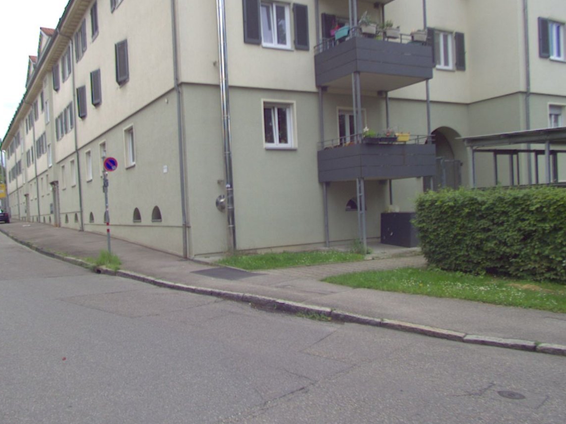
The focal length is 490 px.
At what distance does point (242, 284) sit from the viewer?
404 inches

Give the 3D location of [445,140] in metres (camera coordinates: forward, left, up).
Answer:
(21.28, -6.46, 2.81)

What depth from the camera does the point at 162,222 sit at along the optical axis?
598 inches

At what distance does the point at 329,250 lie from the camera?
1576 cm

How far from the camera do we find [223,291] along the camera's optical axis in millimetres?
9470

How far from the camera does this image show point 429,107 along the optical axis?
19.1 meters

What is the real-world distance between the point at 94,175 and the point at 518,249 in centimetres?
1817

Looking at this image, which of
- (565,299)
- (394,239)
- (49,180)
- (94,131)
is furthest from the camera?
(49,180)

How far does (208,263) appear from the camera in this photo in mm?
13111

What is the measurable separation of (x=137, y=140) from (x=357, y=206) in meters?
7.95

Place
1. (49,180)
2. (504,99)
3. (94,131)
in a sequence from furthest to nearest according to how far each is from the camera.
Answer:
(49,180)
(94,131)
(504,99)

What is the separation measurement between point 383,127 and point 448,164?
14.8 feet

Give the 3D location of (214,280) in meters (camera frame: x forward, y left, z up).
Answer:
(10.79, 1.52, -1.47)

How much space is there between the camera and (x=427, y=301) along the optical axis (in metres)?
8.35

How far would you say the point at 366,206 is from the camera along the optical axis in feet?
56.7

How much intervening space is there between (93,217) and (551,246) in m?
19.9

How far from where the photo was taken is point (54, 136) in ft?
99.1

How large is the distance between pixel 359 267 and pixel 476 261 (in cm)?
284

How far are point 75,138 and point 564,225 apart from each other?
22243 millimetres

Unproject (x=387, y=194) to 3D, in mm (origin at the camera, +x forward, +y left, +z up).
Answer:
(17802, -3533, 574)

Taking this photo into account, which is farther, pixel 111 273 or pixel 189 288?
pixel 111 273

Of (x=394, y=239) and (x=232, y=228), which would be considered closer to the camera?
(x=232, y=228)
